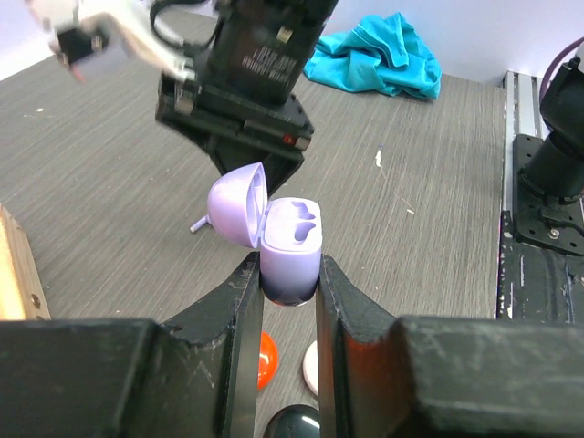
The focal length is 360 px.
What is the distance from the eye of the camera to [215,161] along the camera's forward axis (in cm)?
24.1

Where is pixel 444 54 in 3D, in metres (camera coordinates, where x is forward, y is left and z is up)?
(0.648, -0.280, 0.304)

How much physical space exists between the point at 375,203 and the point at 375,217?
22 mm

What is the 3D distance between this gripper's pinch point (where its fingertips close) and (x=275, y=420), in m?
0.149

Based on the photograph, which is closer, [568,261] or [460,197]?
[568,261]

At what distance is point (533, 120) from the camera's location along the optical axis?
20.96 inches

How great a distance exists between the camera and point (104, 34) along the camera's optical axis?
0.181m

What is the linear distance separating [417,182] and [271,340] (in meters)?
0.265

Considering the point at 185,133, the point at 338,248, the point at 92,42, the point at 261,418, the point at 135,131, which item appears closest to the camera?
the point at 92,42

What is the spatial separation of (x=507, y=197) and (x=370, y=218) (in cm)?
17.7

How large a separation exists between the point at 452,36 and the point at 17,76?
27.90 inches

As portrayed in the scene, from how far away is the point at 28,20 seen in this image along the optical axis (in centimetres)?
55.3

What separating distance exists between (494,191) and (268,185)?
29.9 centimetres

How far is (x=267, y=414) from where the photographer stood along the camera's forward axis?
25.6 centimetres

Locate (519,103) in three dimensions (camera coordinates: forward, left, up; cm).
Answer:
(56.2, -36.2, 18.6)

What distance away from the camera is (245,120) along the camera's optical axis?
0.714 feet

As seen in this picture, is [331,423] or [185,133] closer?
[331,423]

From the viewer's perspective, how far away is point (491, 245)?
0.370m

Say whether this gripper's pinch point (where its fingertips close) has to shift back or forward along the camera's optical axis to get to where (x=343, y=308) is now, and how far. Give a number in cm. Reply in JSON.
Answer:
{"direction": "back", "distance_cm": 6.2}

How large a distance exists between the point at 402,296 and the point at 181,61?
0.260m

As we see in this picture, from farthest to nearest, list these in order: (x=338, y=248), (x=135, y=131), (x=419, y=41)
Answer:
(x=419, y=41), (x=135, y=131), (x=338, y=248)

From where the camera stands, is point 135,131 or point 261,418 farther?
point 135,131

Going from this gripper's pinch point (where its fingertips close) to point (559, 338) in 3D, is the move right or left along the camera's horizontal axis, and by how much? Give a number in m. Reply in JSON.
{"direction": "right", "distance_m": 0.027}

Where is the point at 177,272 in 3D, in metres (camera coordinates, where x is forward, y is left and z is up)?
(0.328, 0.105, -0.048)

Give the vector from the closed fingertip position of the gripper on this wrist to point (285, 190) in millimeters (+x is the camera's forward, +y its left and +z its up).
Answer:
(256, 5, 51)

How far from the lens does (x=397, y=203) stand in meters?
0.403

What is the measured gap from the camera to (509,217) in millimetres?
398
